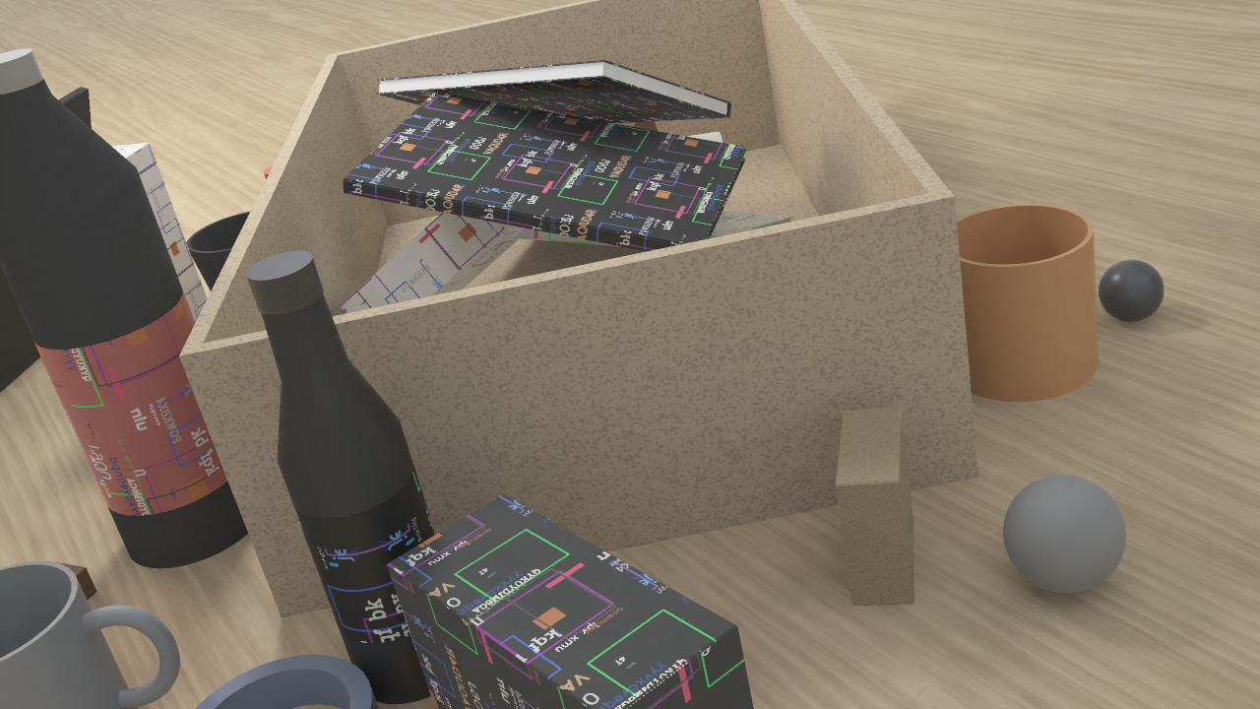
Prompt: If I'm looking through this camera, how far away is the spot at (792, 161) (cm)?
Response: Along the camera's viewing axis, the spot at (792, 161) is 121.1 cm out.

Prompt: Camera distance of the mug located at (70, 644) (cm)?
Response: The mug located at (70, 644) lies at roughly 65.5 cm from the camera.

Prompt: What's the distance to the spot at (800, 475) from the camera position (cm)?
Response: The camera is separated from the spot at (800, 475) by 74.9 cm.

